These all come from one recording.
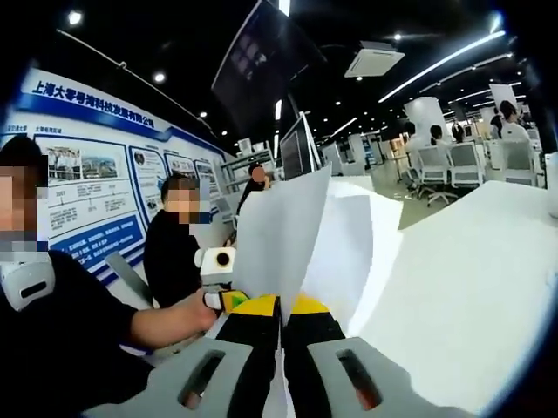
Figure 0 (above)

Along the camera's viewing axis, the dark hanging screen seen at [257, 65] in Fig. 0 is 49.3 cm out.
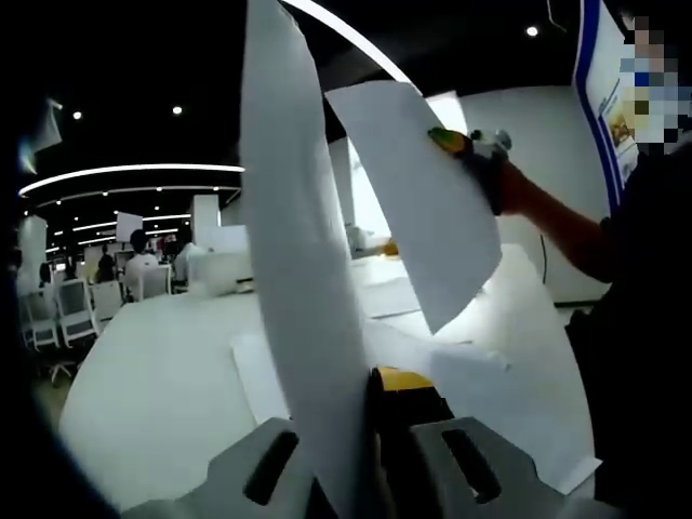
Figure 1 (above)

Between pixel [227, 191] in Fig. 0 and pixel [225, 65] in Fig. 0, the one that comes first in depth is pixel [225, 65] in Fig. 0.
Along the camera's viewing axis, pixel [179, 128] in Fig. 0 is 277.0 cm out.
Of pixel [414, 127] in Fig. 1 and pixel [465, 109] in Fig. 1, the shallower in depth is pixel [414, 127] in Fig. 1.
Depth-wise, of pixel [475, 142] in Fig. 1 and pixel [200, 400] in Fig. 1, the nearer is pixel [200, 400] in Fig. 1.
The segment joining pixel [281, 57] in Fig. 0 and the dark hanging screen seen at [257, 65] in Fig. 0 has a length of 11.8 cm.
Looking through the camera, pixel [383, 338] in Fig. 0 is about 16.8 cm away.
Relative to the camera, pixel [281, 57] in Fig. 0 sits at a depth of 41.7 cm.
